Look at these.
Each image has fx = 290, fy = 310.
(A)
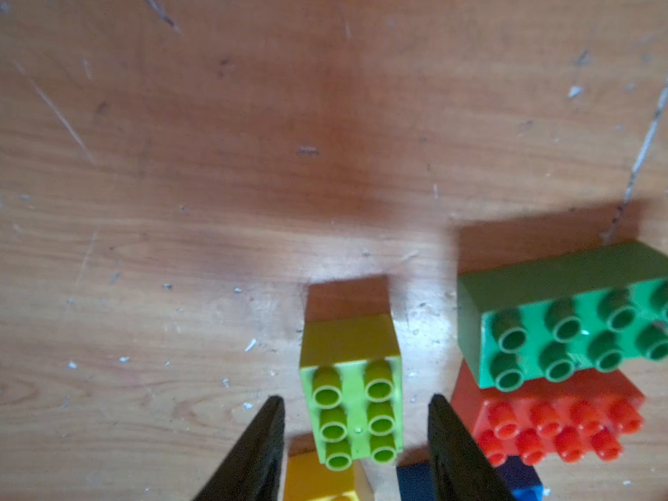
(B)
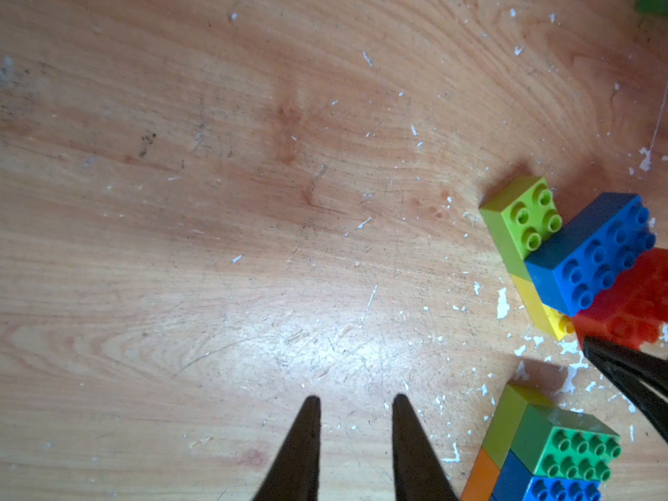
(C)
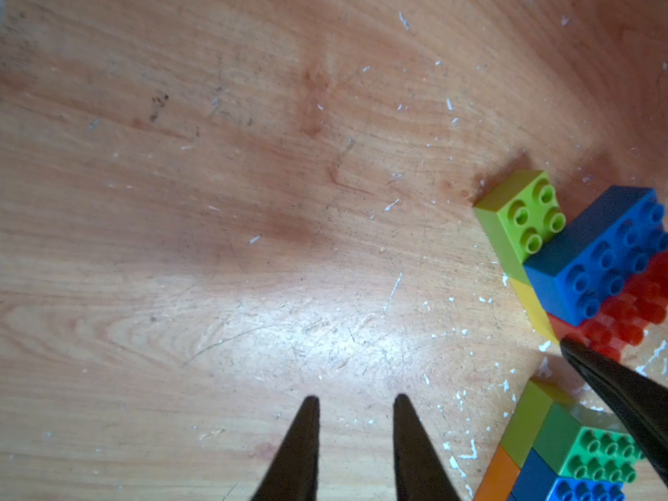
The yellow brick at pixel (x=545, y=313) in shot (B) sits 173 mm from the camera.
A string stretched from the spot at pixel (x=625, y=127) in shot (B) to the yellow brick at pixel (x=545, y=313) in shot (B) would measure 128 mm.
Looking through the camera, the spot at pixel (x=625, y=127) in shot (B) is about 178 mm away.
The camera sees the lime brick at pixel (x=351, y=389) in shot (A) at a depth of 94 mm.
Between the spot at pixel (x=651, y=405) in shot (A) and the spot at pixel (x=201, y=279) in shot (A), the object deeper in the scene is the spot at pixel (x=651, y=405) in shot (A).
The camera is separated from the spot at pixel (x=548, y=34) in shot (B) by 156 mm.
